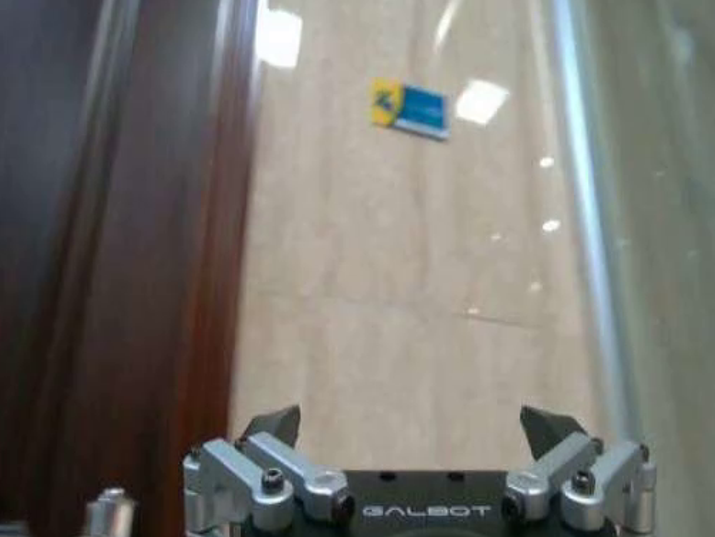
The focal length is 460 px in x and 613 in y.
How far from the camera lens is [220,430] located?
481 millimetres

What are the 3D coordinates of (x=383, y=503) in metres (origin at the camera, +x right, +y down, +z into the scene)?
(0.008, 0.049, 0.128)

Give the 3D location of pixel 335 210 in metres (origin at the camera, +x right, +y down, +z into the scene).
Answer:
(-0.026, -0.056, 0.595)

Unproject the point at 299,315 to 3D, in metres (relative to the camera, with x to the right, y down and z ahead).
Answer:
(-0.065, 0.041, 0.546)

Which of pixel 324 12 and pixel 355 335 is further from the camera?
pixel 324 12

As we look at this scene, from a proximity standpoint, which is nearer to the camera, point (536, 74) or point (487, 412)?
point (487, 412)

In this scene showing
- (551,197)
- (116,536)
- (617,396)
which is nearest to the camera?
(116,536)

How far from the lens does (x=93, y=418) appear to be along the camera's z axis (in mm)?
554

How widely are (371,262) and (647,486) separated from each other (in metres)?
0.452

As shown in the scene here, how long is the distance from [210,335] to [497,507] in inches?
16.84

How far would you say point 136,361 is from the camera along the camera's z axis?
579 mm

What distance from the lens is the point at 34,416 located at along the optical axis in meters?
0.545

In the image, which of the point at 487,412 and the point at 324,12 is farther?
the point at 324,12

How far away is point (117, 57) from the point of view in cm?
68.8

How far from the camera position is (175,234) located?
2.070ft

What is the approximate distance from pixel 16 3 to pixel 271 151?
1.349 ft

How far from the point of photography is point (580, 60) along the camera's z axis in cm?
77.1

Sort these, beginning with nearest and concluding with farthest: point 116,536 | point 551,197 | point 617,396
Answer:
1. point 116,536
2. point 617,396
3. point 551,197

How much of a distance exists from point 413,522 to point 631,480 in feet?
0.251

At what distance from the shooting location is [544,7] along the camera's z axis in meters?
0.828

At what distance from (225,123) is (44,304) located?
26.9 centimetres

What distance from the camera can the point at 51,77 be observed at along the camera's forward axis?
2.176 feet

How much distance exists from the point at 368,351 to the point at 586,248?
1.237 feet
